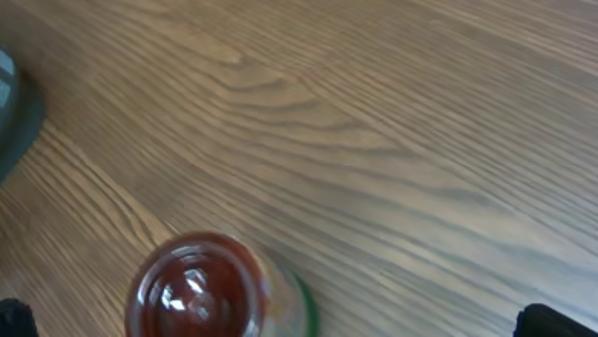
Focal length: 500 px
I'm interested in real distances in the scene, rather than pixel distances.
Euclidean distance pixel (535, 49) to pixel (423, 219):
4.7 inches
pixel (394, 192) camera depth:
11.1 inches
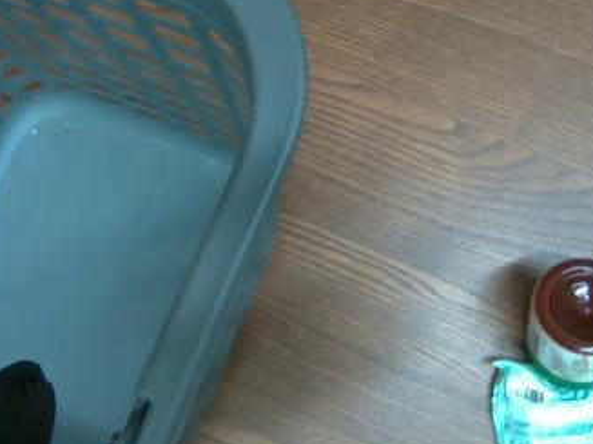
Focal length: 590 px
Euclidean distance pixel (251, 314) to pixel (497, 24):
12.2 inches
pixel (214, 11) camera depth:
8.5 inches
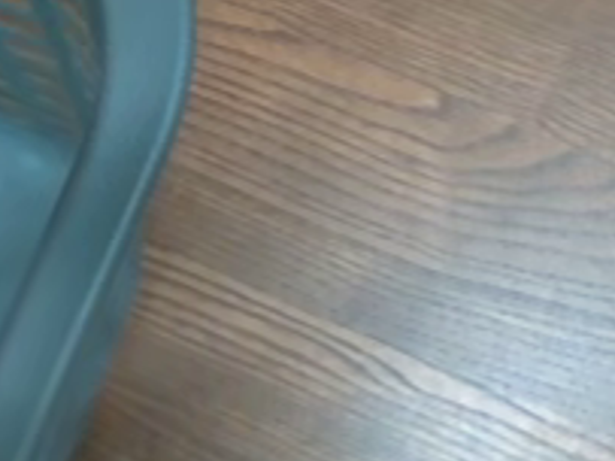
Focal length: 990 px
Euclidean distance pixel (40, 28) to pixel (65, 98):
2.8 inches
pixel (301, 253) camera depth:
18.4 inches
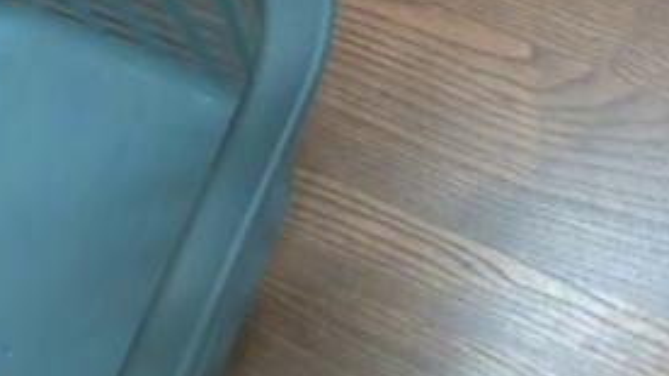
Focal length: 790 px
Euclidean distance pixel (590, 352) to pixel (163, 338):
12.7 inches
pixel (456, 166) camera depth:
18.2 inches
